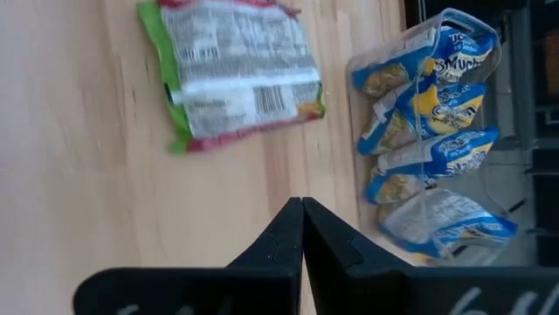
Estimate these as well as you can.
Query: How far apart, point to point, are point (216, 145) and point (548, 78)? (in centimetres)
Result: Estimated: 276.5 centimetres.
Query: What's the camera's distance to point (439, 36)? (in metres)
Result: Point (439, 36) sits about 0.270 metres away.
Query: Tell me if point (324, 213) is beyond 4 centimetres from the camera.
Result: Yes
